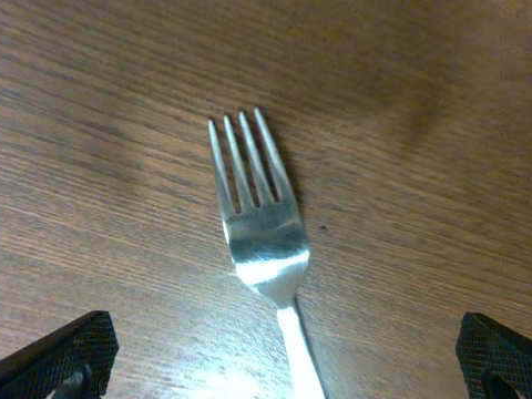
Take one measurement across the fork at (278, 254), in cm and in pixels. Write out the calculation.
Physical size ≈ 2.6 cm
Edge pixels: (236, 267), (308, 246)
Size in the image = √((308 − 236)² + (267 − 246)²) = 75 px
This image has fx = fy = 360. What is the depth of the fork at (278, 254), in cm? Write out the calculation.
Distance = focal length × physical size ÷ size in the image = 360 × 2.6 ÷ 75 = 12.5 cm
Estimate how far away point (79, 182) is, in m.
0.12
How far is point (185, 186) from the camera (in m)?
0.13
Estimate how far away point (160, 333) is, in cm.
13.8
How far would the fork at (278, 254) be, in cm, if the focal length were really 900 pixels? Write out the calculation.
Distance = focal length × physical size ÷ size in the image = 900 × 2.6 ÷ 75 = 31.2 cm
